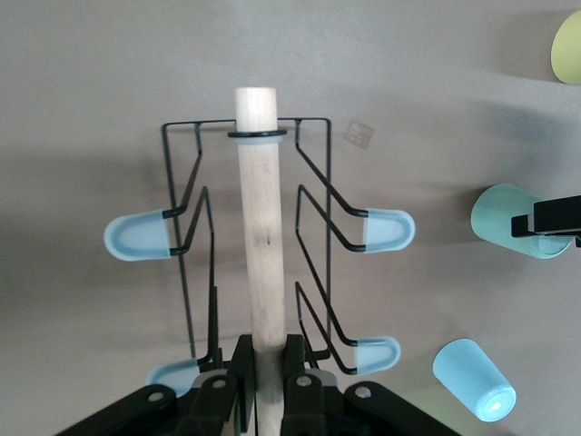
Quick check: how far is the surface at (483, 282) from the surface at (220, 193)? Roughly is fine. ~15 in
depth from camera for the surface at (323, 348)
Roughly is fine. ~18 in
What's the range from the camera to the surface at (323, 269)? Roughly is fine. ~16 in
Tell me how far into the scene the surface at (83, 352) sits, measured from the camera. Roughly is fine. ~15 in
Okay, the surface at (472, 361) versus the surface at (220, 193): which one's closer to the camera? The surface at (220, 193)
